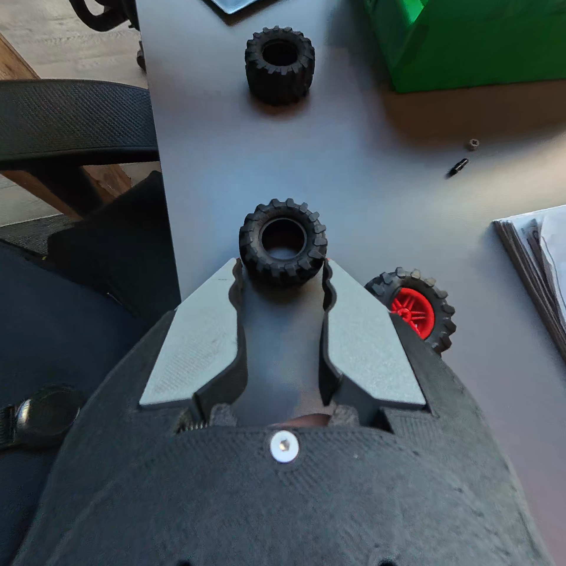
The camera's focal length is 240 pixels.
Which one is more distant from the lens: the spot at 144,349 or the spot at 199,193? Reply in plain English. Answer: In terms of distance to the camera, between the spot at 144,349 and the spot at 199,193 the larger belongs to the spot at 199,193.
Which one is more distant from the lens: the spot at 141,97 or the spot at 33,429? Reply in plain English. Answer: In terms of distance to the camera, between the spot at 141,97 and the spot at 33,429 the larger belongs to the spot at 141,97.
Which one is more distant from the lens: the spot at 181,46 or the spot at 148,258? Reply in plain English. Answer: In terms of distance to the camera, between the spot at 181,46 and the spot at 148,258 the larger belongs to the spot at 148,258.
